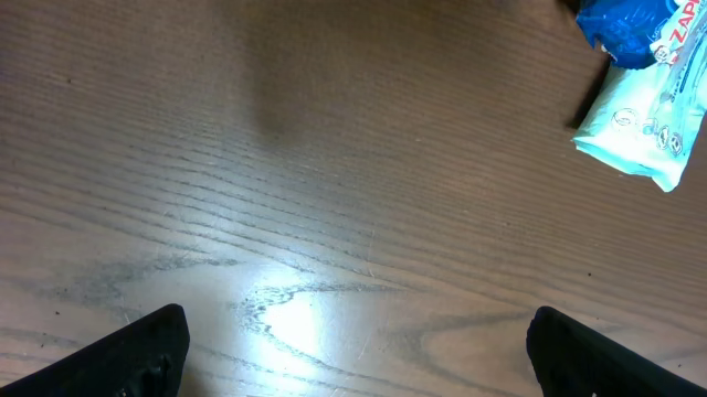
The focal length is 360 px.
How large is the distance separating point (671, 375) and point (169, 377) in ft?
0.35

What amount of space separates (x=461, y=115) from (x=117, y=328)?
246mm

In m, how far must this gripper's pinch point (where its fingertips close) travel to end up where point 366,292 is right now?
0.15

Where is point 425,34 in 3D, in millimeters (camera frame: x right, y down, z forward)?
(39, -94, 203)

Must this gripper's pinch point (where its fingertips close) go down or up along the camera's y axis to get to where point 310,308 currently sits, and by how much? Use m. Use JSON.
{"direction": "down", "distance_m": 0.038}

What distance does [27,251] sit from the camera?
0.644ft

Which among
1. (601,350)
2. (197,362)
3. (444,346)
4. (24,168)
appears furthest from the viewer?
(444,346)

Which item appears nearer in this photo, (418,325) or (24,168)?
(24,168)

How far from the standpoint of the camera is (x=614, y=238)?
0.861 feet

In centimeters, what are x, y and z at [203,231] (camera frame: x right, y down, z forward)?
(-8.9, 1.9, 21.0)

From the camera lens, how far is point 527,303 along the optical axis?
0.866 feet

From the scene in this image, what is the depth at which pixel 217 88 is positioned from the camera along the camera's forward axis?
0.628ft

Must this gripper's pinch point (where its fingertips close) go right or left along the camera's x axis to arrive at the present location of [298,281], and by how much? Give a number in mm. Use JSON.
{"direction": "left", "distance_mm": 36}

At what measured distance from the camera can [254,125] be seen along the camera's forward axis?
0.20 meters

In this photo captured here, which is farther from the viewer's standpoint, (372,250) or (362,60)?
(372,250)

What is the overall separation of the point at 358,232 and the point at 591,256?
0.582 ft

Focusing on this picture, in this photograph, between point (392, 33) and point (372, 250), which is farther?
point (372, 250)

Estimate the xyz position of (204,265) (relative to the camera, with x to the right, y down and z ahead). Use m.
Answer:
(-0.091, 0.040, 0.215)

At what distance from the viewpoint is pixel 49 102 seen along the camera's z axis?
7.07 inches

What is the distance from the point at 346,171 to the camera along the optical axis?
0.21m

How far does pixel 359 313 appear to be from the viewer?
0.24 m

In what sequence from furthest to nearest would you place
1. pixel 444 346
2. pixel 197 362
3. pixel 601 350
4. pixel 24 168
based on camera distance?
pixel 444 346
pixel 197 362
pixel 24 168
pixel 601 350

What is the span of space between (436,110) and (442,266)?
0.10m

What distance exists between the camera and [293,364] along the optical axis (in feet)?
0.80

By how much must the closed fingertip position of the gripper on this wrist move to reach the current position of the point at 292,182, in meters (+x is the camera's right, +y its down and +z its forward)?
(-0.037, -0.044, 0.116)

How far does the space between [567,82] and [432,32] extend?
9.5cm

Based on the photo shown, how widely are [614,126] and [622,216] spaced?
0.09 meters
